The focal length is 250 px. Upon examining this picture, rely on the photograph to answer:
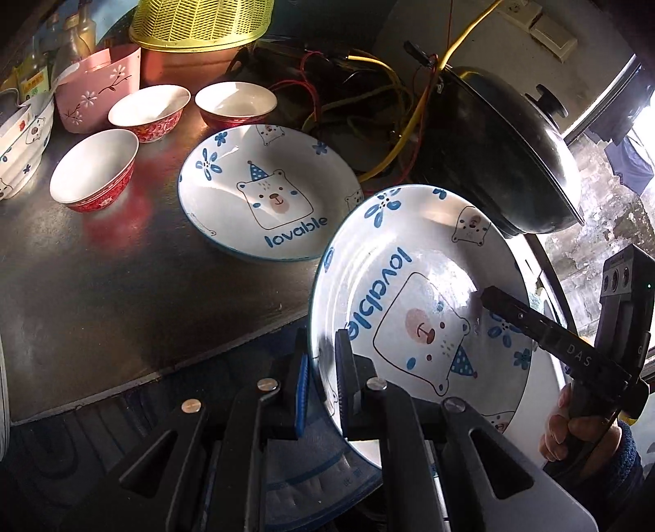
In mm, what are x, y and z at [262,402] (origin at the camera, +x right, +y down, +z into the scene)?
(-20, 40, 69)

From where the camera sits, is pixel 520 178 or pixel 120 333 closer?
pixel 120 333

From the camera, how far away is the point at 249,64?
0.316m

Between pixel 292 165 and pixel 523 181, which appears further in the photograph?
pixel 292 165

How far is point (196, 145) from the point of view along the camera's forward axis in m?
0.260

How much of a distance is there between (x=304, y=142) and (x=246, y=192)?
99 mm

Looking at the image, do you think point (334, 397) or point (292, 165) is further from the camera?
point (292, 165)

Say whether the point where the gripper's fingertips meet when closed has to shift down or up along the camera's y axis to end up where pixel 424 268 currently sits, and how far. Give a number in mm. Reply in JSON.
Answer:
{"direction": "up", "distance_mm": 37}

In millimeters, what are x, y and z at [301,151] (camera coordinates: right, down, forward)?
(-31, -146, 278)

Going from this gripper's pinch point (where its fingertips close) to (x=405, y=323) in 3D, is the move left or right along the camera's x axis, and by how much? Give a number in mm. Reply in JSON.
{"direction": "right", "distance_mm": 49}

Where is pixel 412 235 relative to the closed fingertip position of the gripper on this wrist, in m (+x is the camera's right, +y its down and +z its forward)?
(0.059, -0.060, 0.032)

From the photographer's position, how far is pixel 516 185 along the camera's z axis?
200 millimetres

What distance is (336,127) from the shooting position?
0.348 m

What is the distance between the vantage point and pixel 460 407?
6.2 cm

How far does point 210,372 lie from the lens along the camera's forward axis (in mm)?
174

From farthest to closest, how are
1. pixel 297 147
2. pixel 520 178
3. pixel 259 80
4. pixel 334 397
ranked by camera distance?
pixel 259 80 → pixel 297 147 → pixel 520 178 → pixel 334 397

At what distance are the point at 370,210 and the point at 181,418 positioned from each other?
0.422 feet

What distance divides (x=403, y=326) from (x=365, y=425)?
0.090 m

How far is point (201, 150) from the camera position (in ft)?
0.698

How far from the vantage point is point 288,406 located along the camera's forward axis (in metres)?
0.071

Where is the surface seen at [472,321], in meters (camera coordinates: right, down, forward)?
(0.112, 0.038, 0.168)

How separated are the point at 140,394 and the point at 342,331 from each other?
0.174 metres

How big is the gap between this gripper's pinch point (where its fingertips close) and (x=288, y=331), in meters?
0.092

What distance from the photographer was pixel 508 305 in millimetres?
155

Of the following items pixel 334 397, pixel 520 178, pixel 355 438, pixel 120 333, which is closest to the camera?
pixel 355 438

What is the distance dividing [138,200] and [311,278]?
206mm

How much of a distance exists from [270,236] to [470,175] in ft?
0.775
